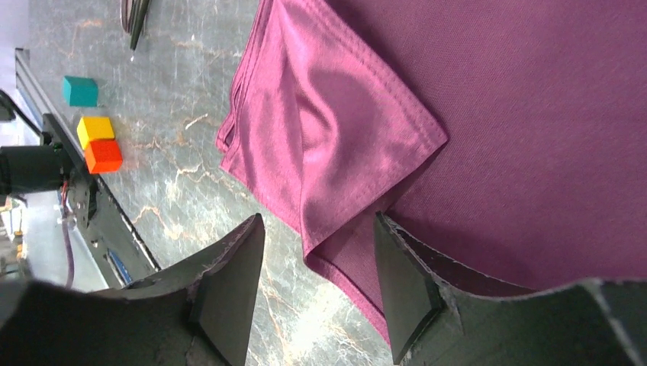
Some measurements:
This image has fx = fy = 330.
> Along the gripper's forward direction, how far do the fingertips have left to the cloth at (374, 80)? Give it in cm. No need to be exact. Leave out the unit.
4
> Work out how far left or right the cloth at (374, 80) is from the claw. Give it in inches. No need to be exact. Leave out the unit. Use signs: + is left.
-1
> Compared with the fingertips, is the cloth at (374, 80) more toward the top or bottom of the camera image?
top
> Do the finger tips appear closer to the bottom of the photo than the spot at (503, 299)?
no
